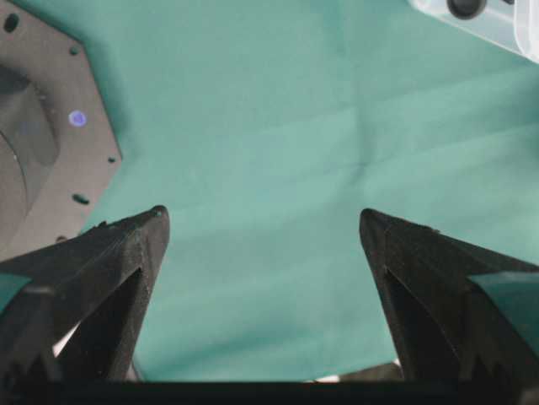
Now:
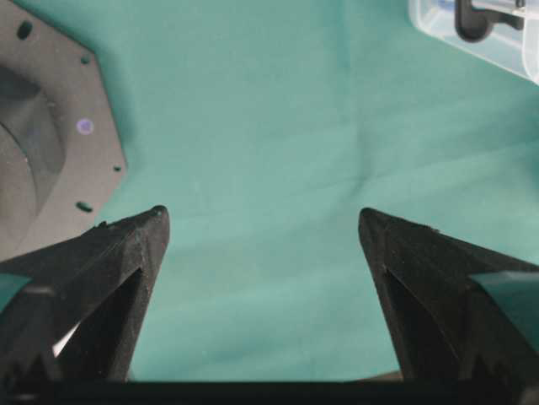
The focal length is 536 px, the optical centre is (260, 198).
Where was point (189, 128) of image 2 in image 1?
[184, 118]
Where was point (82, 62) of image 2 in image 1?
[71, 53]
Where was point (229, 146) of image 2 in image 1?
[225, 135]
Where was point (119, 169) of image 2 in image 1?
[113, 160]
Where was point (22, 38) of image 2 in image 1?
[9, 31]
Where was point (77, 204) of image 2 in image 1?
[73, 196]
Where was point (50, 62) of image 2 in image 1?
[39, 54]
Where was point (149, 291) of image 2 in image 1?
on the gripper
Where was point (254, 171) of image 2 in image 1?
[252, 160]
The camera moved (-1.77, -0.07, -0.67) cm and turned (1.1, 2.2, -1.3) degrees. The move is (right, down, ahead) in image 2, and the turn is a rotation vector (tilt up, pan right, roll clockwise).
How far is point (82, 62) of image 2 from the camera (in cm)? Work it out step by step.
Match in image 1: (71, 53)
Lens distortion: small
Corrected for the turn = (71, 53) rotated by (-1.1, -2.2, 1.3) degrees = (52, 57)
Shift in x = 52 - 82 = -30 px
Pixels from centre = 52 - 260 = -208 px
Depth = (focal length · move right - pixels from centre · move ahead) / shift = (536 · (-1.77) - (-208) · (-0.67)) / (-30) = (-948.72 - 139.36) / (-30) = -1088.08 / (-30) = 36.3 cm
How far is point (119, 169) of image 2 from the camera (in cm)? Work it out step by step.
Match in image 1: (113, 160)
Lens distortion: small
Corrected for the turn = (113, 160) rotated by (-1.1, -2.2, 1.3) degrees = (92, 166)
Shift in x = 92 - 119 = -27 px
Pixels from centre = 92 - 260 = -168 px
Depth = (focal length · move right - pixels from centre · move ahead) / shift = (536 · (-1.77) - (-168) · (-0.67)) / (-27) = (-948.72 - 112.56) / (-27) = -1061.28 / (-27) = 39.3 cm
